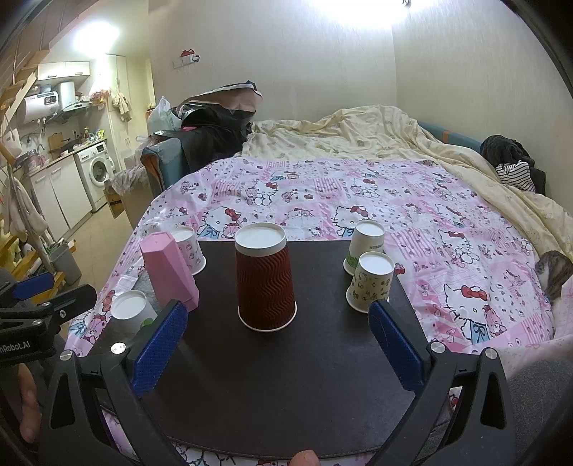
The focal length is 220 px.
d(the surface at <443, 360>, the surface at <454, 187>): 89 centimetres
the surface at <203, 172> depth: 69 centimetres
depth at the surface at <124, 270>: 42 centimetres
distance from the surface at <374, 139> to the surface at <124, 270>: 144 centimetres
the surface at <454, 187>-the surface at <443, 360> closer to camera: The surface at <443, 360>
